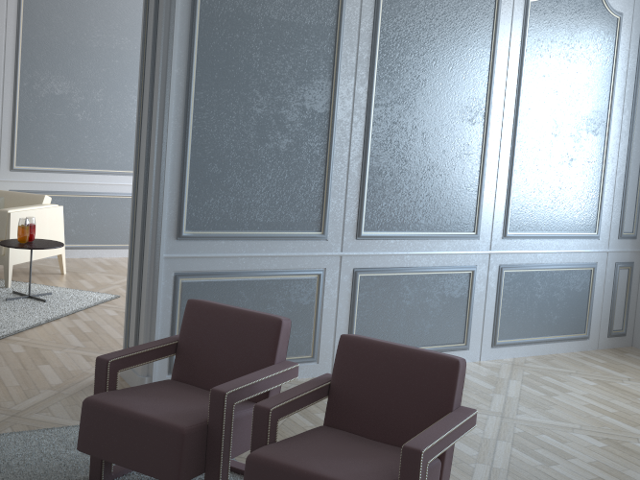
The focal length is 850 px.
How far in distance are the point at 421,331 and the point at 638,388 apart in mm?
1256

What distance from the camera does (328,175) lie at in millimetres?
4393

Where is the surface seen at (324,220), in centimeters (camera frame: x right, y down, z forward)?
(3, -10, 443)

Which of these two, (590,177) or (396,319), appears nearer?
(396,319)

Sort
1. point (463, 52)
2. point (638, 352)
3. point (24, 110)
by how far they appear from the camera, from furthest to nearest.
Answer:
point (24, 110) > point (638, 352) > point (463, 52)

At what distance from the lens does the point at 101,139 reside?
7440mm

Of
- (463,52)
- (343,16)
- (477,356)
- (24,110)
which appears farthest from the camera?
(24,110)

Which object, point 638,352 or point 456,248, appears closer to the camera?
point 456,248

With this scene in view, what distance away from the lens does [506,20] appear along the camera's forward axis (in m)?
4.82

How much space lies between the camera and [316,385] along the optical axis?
2.90 meters

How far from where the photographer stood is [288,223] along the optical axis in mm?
4336

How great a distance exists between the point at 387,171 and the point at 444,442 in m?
2.26

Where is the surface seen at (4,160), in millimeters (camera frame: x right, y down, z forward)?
(-2610, -657, 7084)

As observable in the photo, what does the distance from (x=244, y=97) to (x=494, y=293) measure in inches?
78.7

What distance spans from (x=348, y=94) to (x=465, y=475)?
2.00m

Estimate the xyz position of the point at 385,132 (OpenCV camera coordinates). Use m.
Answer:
(0.35, -0.58, 4.54)

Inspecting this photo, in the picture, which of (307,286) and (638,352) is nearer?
(307,286)

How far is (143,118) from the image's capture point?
410 centimetres

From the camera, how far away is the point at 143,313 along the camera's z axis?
4069 mm

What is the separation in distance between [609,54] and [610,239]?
1196 mm

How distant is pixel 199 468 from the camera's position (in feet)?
9.18

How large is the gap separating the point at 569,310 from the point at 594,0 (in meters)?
1.95

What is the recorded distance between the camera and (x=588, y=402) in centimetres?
447
